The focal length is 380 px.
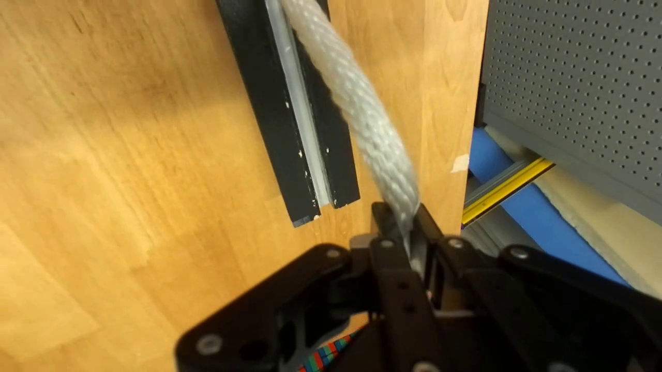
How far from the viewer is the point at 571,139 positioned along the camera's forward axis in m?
0.945

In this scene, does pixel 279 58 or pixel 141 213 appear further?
pixel 141 213

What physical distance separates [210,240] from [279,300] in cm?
31.0

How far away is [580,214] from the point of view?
1009 millimetres

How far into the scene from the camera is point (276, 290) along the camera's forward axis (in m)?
0.101

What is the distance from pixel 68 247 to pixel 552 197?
3.652 feet

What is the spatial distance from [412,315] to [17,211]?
339mm

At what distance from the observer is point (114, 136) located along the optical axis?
0.295 m

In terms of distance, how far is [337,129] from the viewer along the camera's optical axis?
0.989ft

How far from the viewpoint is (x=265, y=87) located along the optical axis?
0.261 meters

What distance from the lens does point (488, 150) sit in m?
1.216

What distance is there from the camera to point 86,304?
369mm

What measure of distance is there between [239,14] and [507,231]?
1.054m

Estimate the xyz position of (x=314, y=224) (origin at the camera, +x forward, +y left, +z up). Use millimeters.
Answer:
(429, 21, -41)

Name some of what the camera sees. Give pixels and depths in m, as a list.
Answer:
- grey perforated metal panel (578, 77): 0.859 m

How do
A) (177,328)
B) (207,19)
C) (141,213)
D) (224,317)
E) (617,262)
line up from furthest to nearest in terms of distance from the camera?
(617,262) → (177,328) → (141,213) → (207,19) → (224,317)

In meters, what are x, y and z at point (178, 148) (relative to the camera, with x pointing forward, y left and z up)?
(0.320, 0.130, 0.034)

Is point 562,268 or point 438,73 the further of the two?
point 438,73
